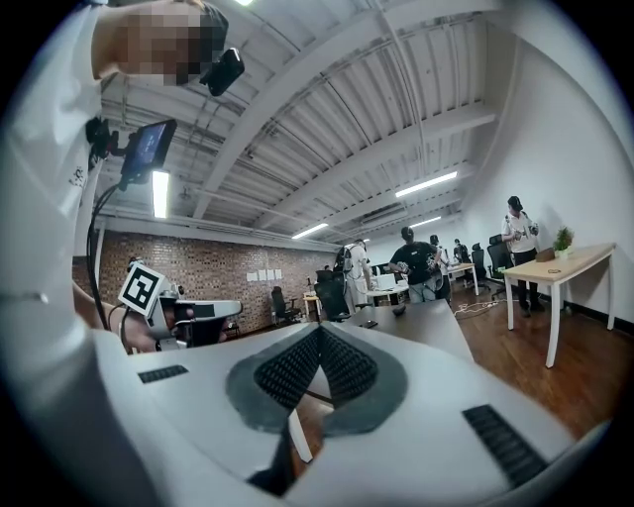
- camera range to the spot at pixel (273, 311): 401 cm
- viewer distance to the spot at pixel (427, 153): 213 cm
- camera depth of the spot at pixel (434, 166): 247 cm
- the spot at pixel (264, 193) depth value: 290 cm
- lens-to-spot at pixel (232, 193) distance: 266 cm
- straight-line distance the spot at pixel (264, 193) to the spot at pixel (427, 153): 328 cm
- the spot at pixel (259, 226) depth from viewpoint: 380 cm
